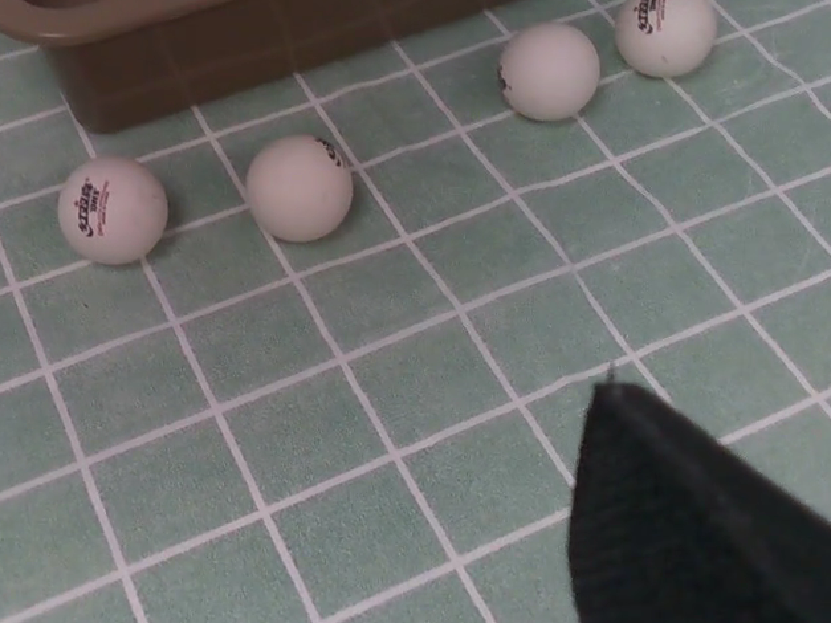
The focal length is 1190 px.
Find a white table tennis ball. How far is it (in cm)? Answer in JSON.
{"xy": [298, 188], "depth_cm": 42.6}
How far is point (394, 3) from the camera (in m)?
0.492
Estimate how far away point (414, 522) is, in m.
0.379
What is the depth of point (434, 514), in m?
0.382
